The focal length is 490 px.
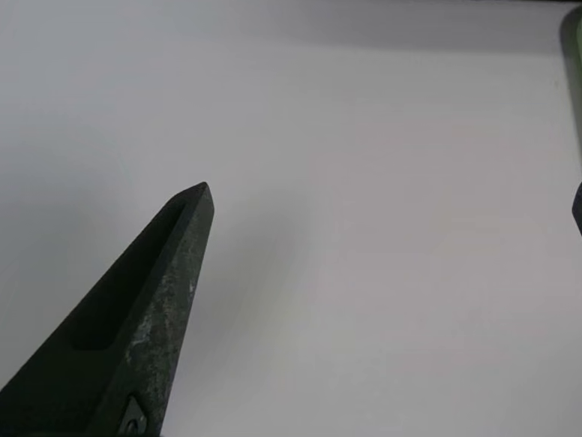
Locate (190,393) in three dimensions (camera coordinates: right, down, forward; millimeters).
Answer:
(-51, 91, 262)

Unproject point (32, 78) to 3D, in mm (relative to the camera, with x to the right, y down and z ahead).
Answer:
(-162, -89, 325)

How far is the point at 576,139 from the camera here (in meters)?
0.299

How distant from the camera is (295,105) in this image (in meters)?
0.314

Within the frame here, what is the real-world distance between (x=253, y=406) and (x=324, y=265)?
0.084 metres

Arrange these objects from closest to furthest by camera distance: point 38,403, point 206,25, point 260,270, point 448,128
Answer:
point 38,403, point 260,270, point 448,128, point 206,25

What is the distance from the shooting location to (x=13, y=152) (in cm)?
30.9

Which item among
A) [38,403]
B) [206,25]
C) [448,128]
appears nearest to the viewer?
[38,403]

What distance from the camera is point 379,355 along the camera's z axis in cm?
26.3

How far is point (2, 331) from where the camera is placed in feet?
0.907

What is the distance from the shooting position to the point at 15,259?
289 mm

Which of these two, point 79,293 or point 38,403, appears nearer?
point 38,403

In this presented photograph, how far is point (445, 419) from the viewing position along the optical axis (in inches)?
9.91

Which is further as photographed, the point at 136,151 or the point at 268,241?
the point at 136,151

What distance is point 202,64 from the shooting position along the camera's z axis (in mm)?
325

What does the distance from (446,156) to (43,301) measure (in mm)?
248

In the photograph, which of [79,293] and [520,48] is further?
[520,48]

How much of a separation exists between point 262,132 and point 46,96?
0.449 ft

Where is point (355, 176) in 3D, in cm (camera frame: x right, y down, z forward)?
(4.0, -2.6, 29.7)

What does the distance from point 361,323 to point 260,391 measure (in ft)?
0.212

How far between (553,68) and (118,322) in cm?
33.8

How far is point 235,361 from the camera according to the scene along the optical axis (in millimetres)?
266

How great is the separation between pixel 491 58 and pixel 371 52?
84 millimetres
